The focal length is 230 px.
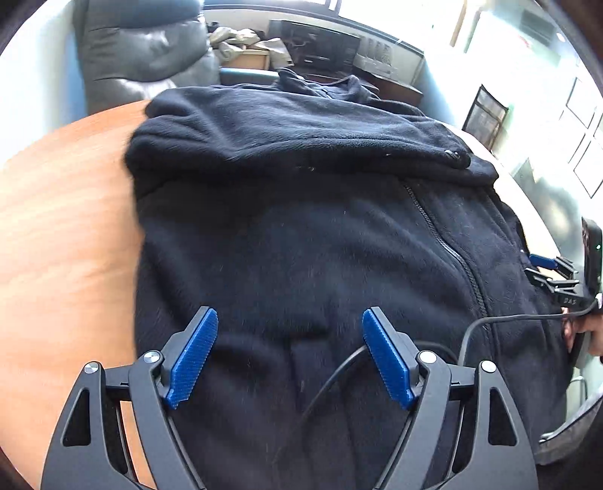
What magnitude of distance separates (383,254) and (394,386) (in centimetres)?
12.0

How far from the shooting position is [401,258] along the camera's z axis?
0.569ft

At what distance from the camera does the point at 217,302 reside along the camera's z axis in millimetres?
141

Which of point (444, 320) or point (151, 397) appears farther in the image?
point (444, 320)

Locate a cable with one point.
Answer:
(501, 318)

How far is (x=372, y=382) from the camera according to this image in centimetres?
12.5

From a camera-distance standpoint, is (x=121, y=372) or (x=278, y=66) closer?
(x=121, y=372)

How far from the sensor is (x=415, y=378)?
0.062 meters

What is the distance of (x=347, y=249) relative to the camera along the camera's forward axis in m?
0.175

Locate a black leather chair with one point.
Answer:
(143,49)

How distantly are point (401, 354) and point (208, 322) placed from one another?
8.4cm

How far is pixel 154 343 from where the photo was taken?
0.116 m

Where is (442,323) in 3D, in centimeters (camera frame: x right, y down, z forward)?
(11.4, 5.7, 14.7)

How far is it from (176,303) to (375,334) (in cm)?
11.9

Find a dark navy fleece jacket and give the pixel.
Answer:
[302, 234]

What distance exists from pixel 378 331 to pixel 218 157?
0.543 ft

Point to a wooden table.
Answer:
(64, 226)

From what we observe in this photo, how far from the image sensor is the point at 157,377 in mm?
61

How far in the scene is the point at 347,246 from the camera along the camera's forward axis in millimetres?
176

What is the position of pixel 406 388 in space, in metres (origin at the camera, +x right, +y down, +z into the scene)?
(0.037, 0.045, 0.060)

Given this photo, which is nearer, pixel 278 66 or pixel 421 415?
pixel 421 415

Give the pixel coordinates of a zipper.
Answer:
(445, 245)
